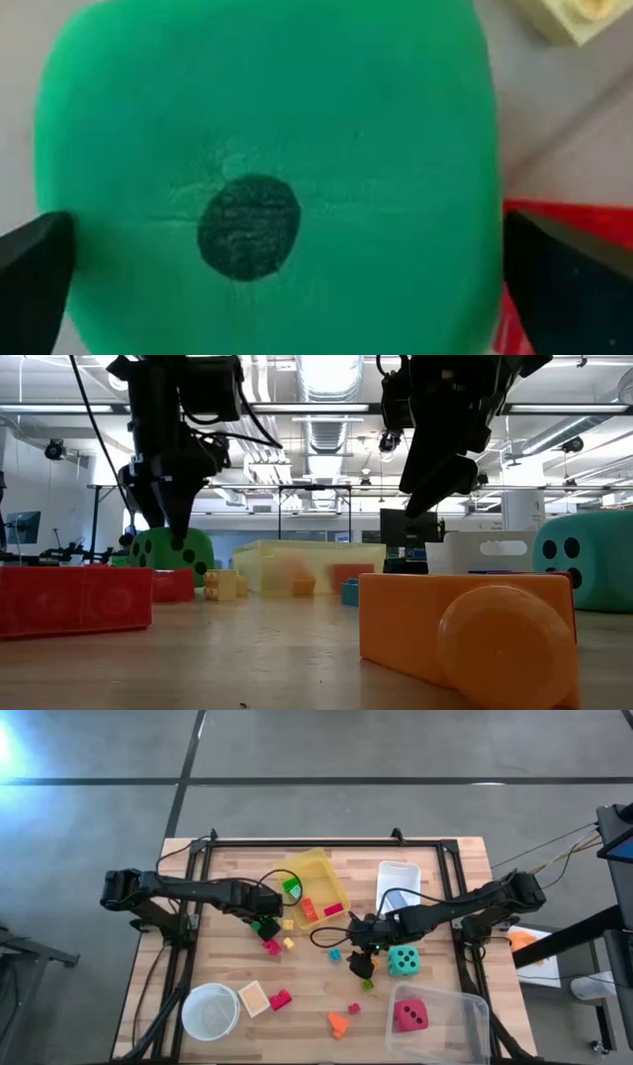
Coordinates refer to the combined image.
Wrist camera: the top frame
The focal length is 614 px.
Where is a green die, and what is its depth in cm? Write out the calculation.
Pixel: (268, 191)
Edge pixels: (75, 225), (497, 170)
Size in pixels = sqrt((497 - 75)**2 + (225 - 170)**2) = 426 px
Real size ~ 7.1 cm
Depth = focal length * real size / size in pixels = 614 * 7.1 / 426 = 10.2 cm
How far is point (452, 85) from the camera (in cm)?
9.7
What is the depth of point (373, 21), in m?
0.099
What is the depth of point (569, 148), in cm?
17.1
